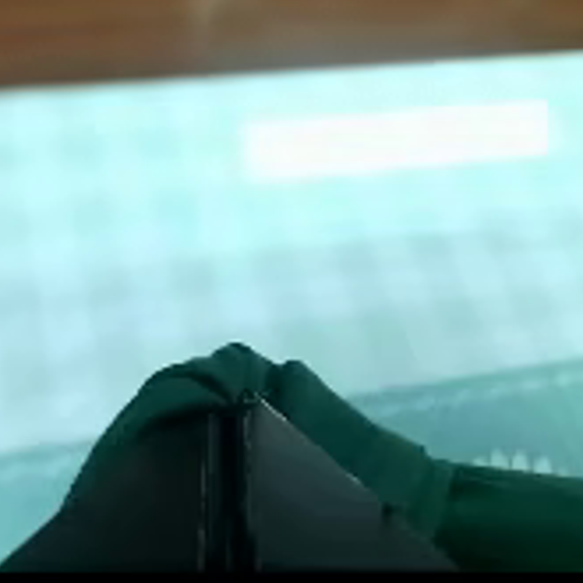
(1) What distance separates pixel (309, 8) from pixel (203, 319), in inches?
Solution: about 15.7 in
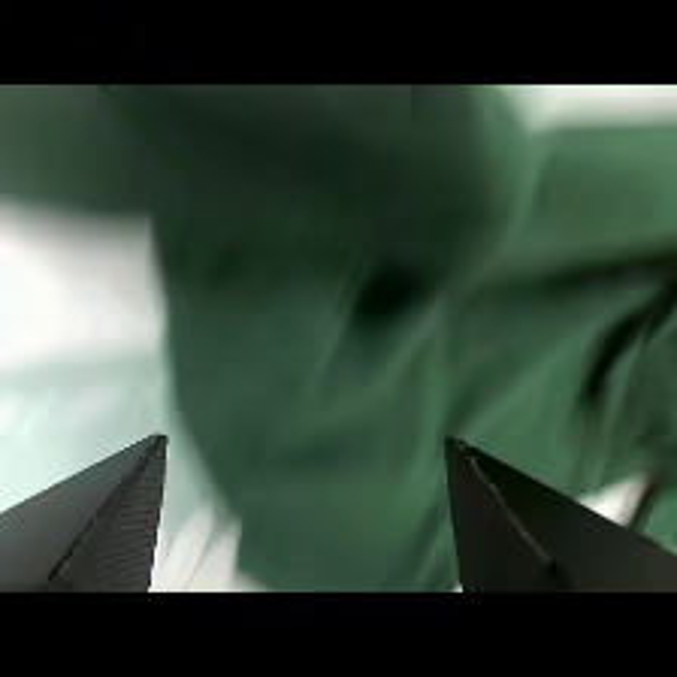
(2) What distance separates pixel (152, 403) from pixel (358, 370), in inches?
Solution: about 3.2 in
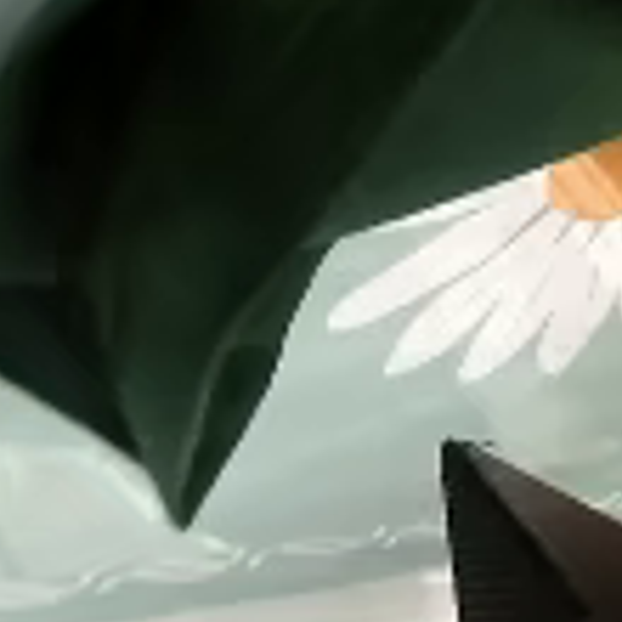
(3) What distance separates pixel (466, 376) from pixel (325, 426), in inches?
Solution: about 1.2 in
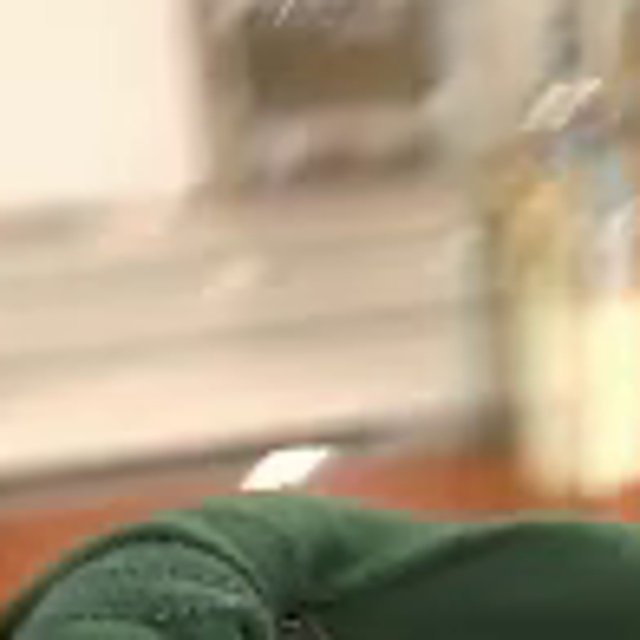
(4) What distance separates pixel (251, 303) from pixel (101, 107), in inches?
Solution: about 10.1 in
